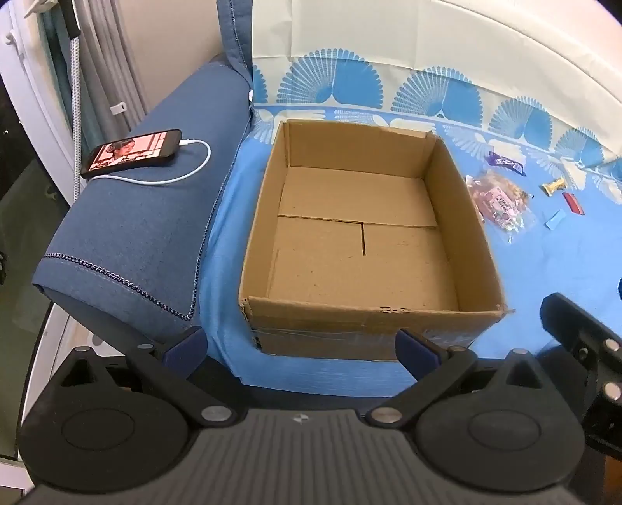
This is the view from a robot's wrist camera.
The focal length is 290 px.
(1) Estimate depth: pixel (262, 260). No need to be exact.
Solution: roughly 34 cm
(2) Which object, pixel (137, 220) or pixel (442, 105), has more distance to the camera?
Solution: pixel (442, 105)
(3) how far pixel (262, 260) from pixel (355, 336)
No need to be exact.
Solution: roughly 14 cm
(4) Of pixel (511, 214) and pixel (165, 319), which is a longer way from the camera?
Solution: pixel (511, 214)
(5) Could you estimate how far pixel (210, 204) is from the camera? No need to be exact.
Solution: roughly 44 cm
